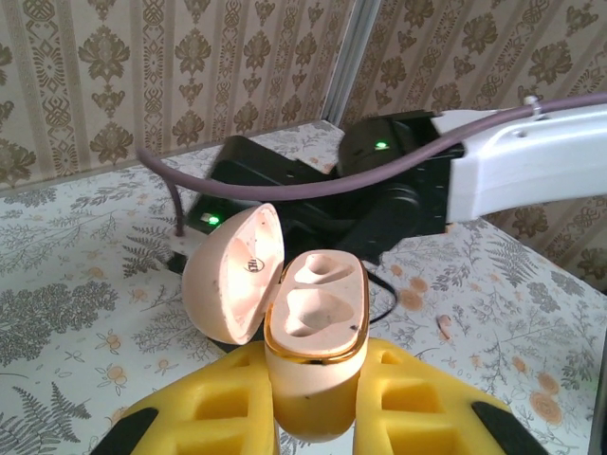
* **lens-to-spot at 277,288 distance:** 4 inches.
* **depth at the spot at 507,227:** 31 inches.
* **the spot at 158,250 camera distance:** 19 inches.
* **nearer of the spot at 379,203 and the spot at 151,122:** The spot at 379,203.
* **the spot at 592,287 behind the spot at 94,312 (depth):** 11 inches.
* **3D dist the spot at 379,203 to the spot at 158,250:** 14 inches.
